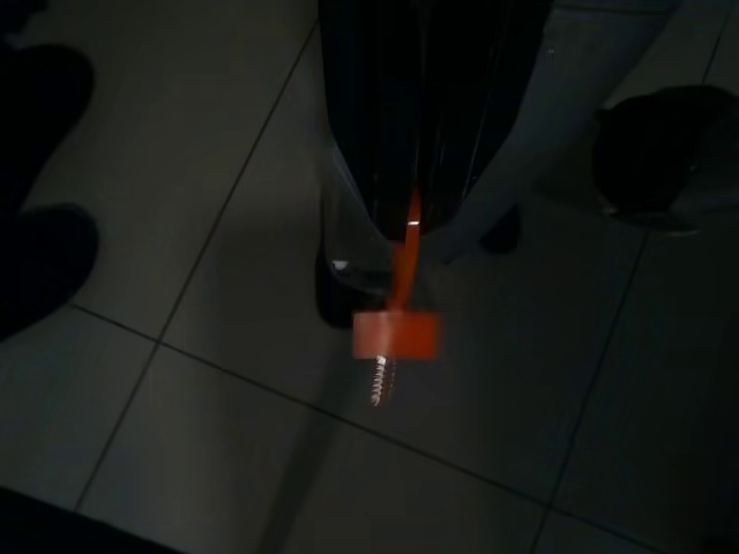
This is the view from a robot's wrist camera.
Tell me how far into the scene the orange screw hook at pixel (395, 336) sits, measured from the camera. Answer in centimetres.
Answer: 11.2
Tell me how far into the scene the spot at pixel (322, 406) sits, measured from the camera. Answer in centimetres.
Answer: 65.1
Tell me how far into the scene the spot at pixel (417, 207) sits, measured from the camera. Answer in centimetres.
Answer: 8.7
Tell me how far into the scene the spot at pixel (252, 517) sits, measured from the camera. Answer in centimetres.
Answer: 63.4
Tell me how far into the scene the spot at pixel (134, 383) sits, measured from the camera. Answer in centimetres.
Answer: 62.8
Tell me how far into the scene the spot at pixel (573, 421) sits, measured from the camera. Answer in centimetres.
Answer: 69.6
